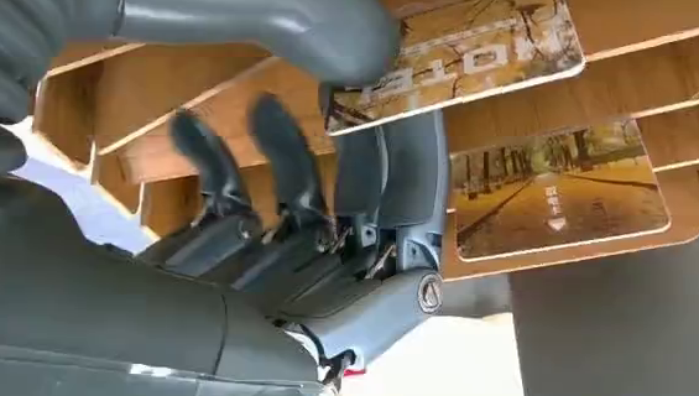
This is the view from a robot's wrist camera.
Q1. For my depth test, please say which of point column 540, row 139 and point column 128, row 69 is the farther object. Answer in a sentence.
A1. Of point column 540, row 139 and point column 128, row 69, the more distant from the viewpoint is point column 128, row 69.

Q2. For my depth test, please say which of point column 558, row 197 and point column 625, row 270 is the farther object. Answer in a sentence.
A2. Of point column 558, row 197 and point column 625, row 270, the more distant from the viewpoint is point column 625, row 270.

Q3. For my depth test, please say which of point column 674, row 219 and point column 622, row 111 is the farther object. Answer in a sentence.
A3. Of point column 674, row 219 and point column 622, row 111, the more distant from the viewpoint is point column 674, row 219.

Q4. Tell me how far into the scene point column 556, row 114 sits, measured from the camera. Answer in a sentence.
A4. The z-distance from the camera to point column 556, row 114 is 6.0 inches.

